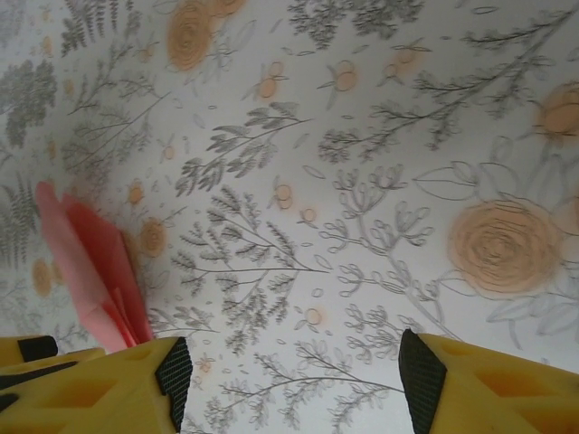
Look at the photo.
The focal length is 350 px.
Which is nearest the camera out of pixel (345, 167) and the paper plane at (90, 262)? pixel (345, 167)
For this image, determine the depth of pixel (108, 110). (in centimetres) 28.1
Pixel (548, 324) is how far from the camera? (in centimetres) 13.6
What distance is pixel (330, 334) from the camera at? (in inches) 7.3
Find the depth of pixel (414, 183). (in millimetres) 160
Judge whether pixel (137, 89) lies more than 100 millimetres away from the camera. Yes
